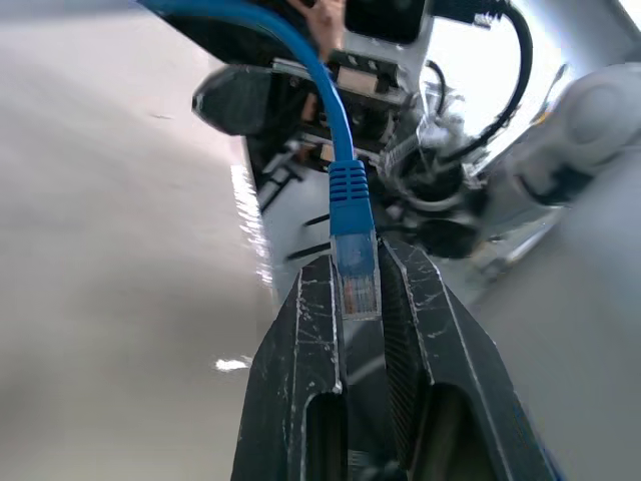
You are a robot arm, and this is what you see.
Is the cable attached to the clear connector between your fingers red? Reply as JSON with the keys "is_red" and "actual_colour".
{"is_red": false, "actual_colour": "blue"}
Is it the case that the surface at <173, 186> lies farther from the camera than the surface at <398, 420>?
yes
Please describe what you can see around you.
My scuffed gripper fingers are at the bottom of the view, with a clear-ended cable connector between their tips and its cable curving up and away. Behind it is a blurry robotic mechanism with dark parts and black cables, next to a white arm-like structure. A pale, shiny surface fills much of the left side.
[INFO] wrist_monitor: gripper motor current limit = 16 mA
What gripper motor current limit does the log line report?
The log line reports a gripper motor current limit of 16 mA.
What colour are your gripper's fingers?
Black, with pale scratches
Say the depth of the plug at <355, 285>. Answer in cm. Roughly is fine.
approx. 9 cm
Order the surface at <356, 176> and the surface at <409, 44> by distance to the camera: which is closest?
the surface at <356, 176>
